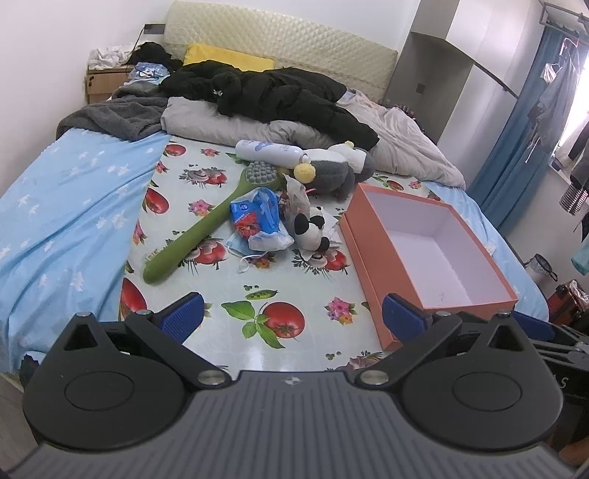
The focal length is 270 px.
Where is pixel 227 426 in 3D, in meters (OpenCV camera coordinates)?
(-0.013, 0.038, 0.043)

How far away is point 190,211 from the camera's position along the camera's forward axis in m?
0.563

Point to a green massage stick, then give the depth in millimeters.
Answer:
(198, 228), 497 millimeters

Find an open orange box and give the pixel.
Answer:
(423, 250)

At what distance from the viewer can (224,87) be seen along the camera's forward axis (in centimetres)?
81.4

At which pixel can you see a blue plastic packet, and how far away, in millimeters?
[257, 217], 524 millimeters

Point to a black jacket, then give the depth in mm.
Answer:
(280, 95), 868 mm

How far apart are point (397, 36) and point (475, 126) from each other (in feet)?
3.411

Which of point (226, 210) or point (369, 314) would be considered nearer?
point (369, 314)

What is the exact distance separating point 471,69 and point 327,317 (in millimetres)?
2236

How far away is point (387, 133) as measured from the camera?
1153 mm

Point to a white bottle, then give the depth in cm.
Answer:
(270, 149), 69.3 cm

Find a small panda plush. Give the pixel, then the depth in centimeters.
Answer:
[311, 229], 54.5 centimeters

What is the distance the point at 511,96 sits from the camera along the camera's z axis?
170.8 cm

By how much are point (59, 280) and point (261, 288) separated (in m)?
0.355

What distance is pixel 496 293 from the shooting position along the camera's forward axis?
0.489 metres

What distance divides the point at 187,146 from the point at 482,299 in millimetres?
902

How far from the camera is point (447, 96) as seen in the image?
186.0cm

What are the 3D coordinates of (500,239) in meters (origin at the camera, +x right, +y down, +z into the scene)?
(0.865, 0.033, 0.916)

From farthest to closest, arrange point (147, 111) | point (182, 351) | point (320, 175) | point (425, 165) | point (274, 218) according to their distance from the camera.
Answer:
point (425, 165), point (147, 111), point (320, 175), point (274, 218), point (182, 351)

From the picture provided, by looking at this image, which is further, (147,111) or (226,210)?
(147,111)

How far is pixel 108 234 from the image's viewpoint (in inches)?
17.12

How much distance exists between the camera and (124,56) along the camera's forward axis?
132.1 centimetres
